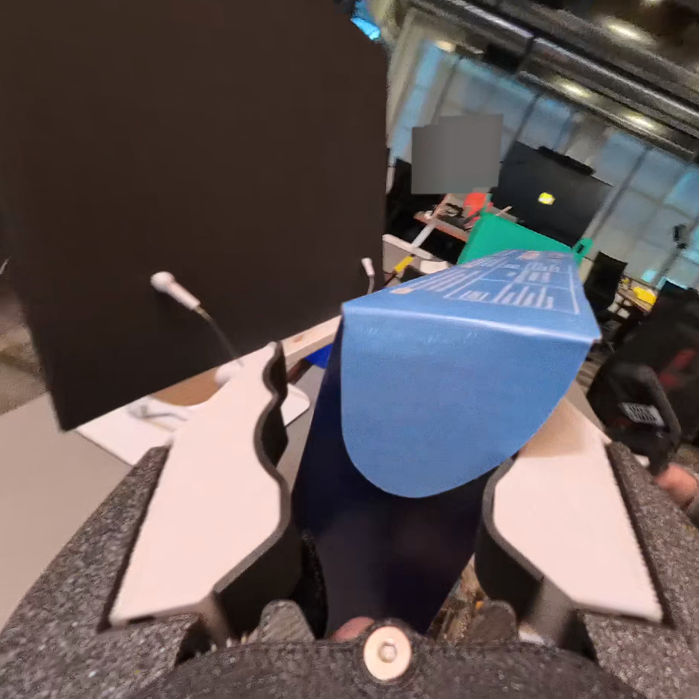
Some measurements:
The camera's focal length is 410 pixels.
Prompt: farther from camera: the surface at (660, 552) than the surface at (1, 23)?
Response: nope

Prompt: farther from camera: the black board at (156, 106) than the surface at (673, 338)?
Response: nope

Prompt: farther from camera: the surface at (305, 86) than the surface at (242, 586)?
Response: yep

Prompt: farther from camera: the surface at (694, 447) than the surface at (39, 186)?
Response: yep

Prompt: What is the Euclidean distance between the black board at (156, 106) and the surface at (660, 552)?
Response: 288 mm

